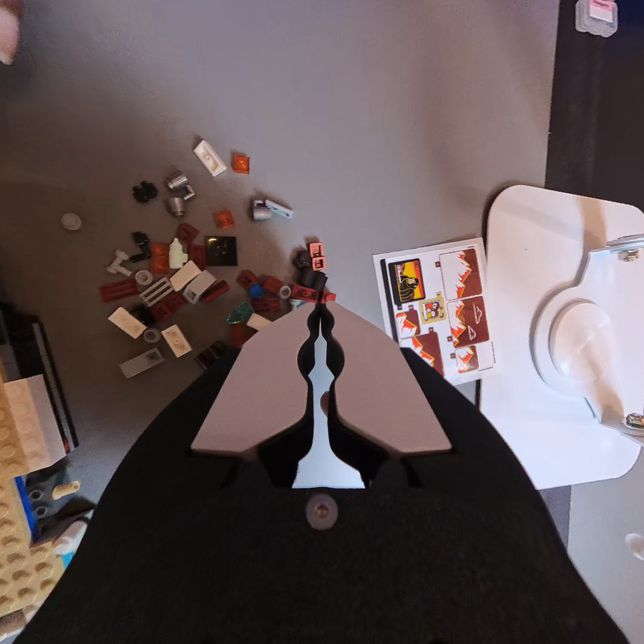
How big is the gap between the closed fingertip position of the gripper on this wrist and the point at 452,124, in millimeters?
161

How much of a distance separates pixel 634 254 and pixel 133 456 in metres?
0.306

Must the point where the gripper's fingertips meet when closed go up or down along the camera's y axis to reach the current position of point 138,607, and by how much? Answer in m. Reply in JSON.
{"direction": "down", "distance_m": 0.050}

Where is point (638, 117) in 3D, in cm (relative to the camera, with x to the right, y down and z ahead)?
(26.5, -17.2, 22.7)

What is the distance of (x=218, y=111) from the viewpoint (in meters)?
0.149

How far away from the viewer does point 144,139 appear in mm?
141

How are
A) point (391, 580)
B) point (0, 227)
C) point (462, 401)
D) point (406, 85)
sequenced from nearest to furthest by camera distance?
point (391, 580) → point (462, 401) → point (0, 227) → point (406, 85)

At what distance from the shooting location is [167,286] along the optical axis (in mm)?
144

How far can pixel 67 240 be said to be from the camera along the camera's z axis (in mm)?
135

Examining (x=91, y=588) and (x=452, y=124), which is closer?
(x=91, y=588)

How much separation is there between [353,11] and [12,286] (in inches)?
9.60

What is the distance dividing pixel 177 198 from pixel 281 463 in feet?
0.446

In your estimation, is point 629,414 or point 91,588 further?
point 629,414

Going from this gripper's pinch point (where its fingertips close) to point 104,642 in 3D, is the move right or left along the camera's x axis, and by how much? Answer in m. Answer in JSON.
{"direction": "left", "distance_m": 0.029}

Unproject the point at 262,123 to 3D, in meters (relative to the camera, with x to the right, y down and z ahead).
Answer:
(-0.034, -0.114, 0.155)

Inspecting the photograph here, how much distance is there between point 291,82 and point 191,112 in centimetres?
6.0

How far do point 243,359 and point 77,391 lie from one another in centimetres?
11.1

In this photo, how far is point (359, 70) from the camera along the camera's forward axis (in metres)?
0.168

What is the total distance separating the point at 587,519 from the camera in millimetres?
226

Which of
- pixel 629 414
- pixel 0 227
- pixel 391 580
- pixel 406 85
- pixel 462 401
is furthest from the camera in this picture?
pixel 629 414

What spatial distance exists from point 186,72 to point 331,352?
0.169 meters

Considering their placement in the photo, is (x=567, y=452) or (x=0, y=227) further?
(x=567, y=452)

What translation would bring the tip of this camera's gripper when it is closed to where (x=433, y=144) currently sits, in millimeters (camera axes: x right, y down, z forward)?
(76, -112, 38)

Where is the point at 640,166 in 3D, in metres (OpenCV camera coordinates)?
(0.270, -0.132, 0.229)

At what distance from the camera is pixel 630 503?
0.238 meters

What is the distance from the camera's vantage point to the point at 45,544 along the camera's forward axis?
4.67 inches

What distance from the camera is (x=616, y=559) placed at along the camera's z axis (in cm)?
23.5
